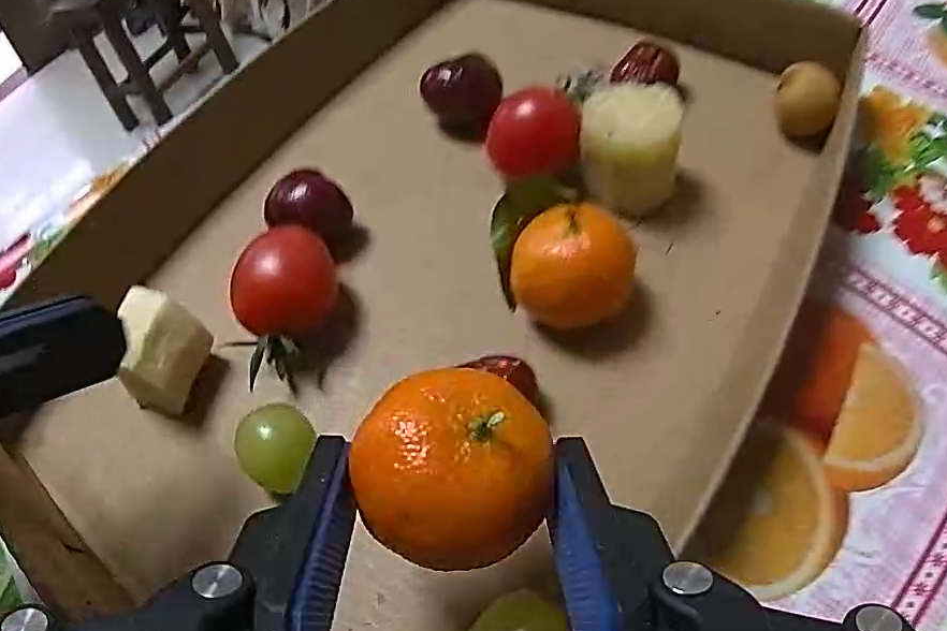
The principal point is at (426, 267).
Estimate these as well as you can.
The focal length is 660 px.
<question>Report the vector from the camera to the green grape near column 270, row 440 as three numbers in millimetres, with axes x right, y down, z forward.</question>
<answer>-44, 39, 159</answer>
